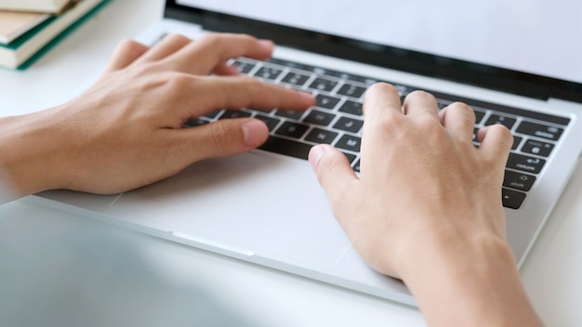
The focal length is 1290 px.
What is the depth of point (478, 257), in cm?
68.7
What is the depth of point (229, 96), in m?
0.853
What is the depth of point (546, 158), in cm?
82.5
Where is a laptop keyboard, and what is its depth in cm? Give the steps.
Position in the image: (348, 122)
Opposite edges: (189, 122), (551, 150)
Apparent size = sqrt((551 - 189)^2 + (150 - 122)^2) = 363 px
Actual size ≈ 24.3 cm
Depth = focal length * actual size / apparent size = 1290 * 24.3 / 363 = 86.4 cm
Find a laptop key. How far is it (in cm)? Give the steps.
Position in the image: (286, 147)
Opposite edges: (263, 143), (309, 151)
Apparent size = sqrt((309 - 263)^2 + (151 - 143)^2) = 47 px
Actual size ≈ 3.0 cm
Depth = focal length * actual size / apparent size = 1290 * 3.0 / 47 = 82.3 cm
